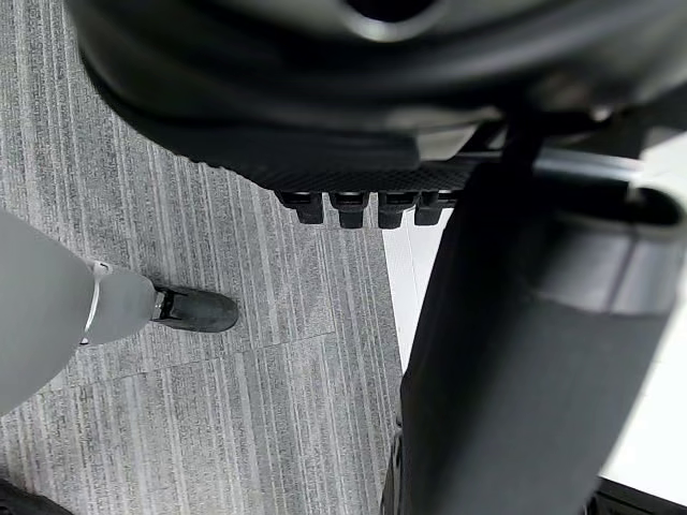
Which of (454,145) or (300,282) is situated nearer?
(454,145)

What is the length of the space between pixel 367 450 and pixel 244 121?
74.2 cm

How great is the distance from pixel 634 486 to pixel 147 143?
837 millimetres

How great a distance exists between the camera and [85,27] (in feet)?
0.155

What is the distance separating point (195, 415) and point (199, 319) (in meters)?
0.163

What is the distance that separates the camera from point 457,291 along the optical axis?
0.191 ft

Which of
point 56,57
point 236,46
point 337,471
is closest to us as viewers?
point 236,46

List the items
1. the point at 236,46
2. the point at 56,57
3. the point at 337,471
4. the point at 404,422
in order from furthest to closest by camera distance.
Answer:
the point at 337,471, the point at 56,57, the point at 404,422, the point at 236,46

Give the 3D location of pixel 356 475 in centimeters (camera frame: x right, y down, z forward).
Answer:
(-0.3, 41.6, 66.3)

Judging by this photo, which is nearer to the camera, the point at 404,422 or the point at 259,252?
the point at 404,422

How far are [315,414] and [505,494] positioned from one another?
2.071ft

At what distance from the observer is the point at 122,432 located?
478mm

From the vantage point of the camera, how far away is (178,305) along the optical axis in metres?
0.488

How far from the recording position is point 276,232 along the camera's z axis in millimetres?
626

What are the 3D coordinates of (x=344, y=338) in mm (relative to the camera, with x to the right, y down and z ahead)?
(-30, 137, 678)

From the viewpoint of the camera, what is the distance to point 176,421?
20.25 inches

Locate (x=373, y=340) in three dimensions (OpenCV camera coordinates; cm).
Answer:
(3.3, 14.8, 71.3)

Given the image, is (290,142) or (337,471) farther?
(337,471)

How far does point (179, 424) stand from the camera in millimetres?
516

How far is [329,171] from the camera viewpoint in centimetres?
7.4

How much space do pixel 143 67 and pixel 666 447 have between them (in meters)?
0.520

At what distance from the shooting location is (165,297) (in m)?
0.473

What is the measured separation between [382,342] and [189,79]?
70.3cm
